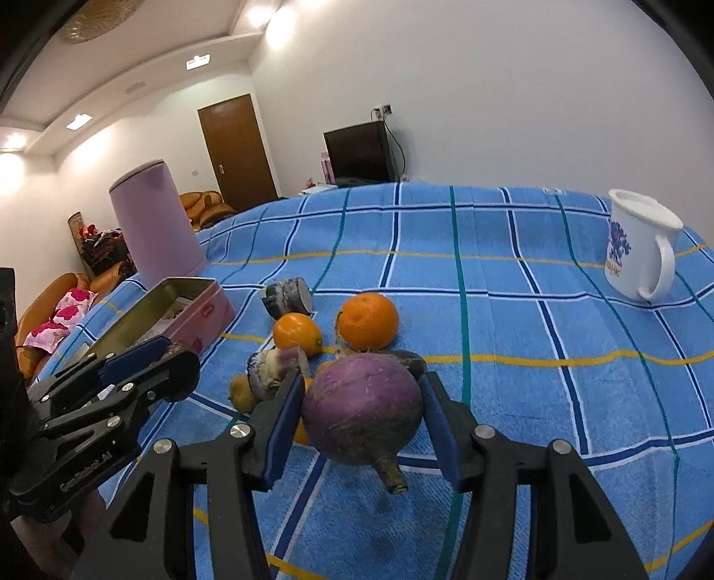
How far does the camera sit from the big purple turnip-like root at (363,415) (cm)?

9.0

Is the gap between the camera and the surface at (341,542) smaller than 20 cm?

yes

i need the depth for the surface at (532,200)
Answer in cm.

28.7

